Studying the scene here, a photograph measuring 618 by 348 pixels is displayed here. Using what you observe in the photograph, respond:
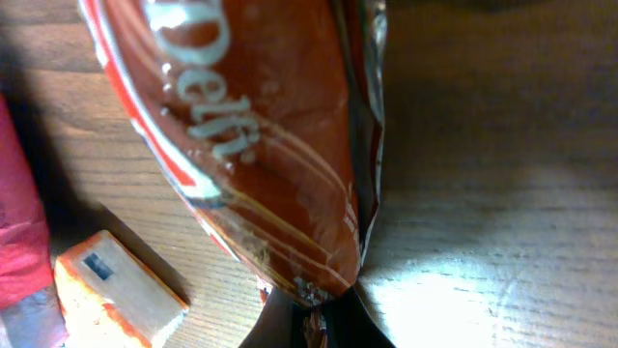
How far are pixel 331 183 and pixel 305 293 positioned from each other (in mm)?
26

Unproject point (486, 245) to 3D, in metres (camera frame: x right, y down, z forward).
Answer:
(0.042, 0.017, 0.072)

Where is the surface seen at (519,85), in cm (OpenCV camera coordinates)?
(3.8, -1.6, 5.5)

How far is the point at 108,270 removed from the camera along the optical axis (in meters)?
0.13

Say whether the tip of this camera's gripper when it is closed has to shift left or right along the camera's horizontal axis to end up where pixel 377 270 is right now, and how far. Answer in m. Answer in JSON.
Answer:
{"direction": "right", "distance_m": 0.020}

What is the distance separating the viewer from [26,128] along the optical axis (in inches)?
4.88

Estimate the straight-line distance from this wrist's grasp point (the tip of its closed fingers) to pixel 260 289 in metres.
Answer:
0.03

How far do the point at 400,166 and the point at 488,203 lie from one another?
0.02 metres

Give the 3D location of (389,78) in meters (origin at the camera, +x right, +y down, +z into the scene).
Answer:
(0.017, -0.019, 0.063)

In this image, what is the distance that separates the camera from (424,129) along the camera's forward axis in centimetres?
6.5

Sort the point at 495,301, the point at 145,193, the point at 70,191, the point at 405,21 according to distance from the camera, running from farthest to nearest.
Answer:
1. the point at 70,191
2. the point at 145,193
3. the point at 495,301
4. the point at 405,21

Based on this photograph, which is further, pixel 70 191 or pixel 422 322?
pixel 70 191

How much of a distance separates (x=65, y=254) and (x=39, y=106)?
5.7 cm

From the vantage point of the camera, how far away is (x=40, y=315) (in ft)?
0.40

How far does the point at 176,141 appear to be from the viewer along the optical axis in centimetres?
5.1

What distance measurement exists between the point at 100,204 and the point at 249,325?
79 mm

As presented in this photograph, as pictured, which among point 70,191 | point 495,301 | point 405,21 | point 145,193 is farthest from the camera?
point 70,191

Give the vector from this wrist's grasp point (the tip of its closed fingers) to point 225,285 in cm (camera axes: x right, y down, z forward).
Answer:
(-3.1, 0.9, 2.7)

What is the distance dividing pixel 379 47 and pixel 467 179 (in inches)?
1.31

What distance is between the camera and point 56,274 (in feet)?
0.41

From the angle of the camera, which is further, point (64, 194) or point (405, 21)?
point (64, 194)

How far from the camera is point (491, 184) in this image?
6.5cm

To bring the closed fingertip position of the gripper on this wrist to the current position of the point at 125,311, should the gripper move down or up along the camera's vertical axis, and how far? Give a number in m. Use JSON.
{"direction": "down", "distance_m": 0.019}

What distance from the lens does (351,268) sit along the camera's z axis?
0.07 metres

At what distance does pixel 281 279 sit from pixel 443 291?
0.05m

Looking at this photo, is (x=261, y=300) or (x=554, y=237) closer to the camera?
(x=554, y=237)

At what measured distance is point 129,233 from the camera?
13.1cm
